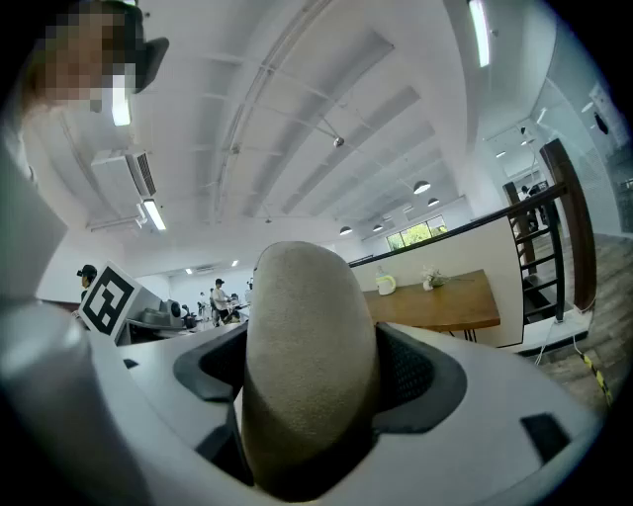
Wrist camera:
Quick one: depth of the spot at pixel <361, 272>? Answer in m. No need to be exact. 1.4
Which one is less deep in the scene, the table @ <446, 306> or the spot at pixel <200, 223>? table @ <446, 306>
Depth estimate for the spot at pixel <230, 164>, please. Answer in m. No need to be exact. 2.3
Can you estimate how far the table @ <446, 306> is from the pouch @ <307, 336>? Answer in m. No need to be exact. 0.7
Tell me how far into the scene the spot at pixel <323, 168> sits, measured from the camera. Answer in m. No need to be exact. 3.8
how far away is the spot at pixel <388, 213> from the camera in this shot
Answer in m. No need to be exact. 6.2
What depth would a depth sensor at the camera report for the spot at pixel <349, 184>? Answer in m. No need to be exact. 4.6
